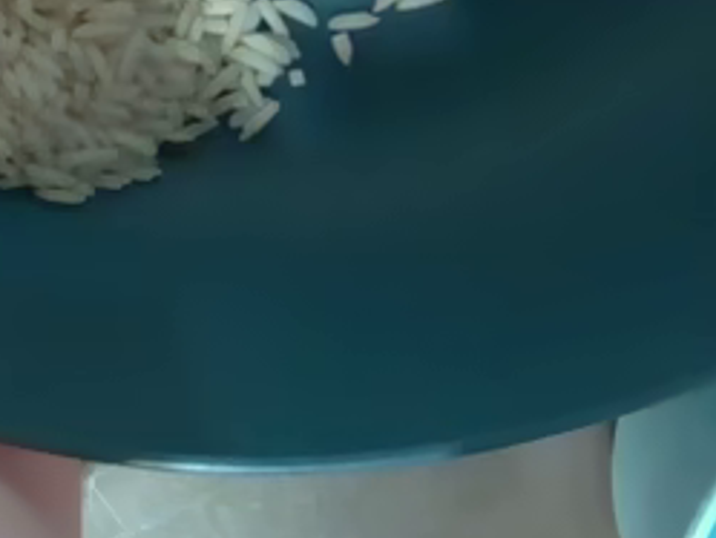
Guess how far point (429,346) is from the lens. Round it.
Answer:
11 cm
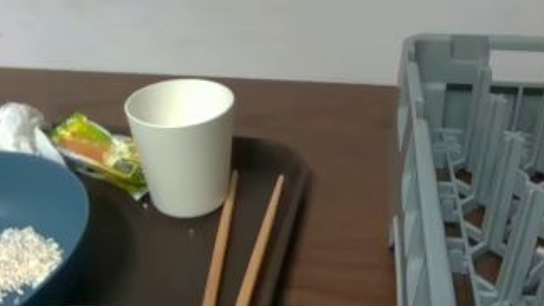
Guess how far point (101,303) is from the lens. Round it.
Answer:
33 cm
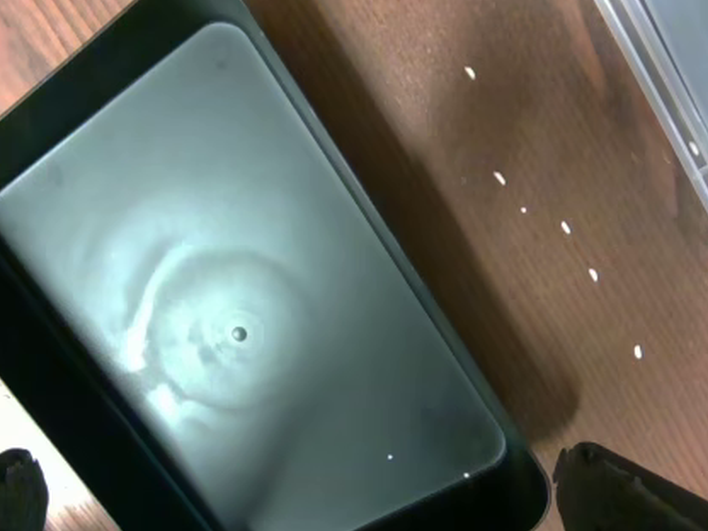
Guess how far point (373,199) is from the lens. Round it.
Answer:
25 cm
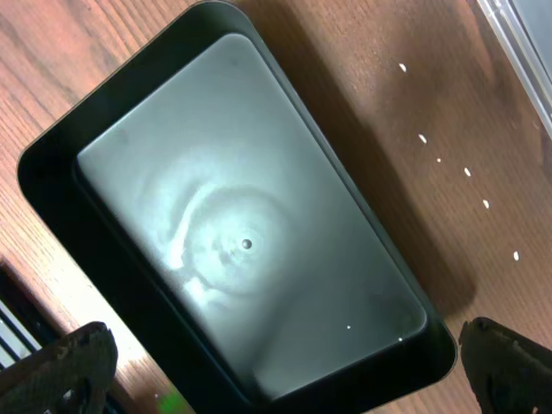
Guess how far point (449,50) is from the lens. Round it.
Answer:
22 cm
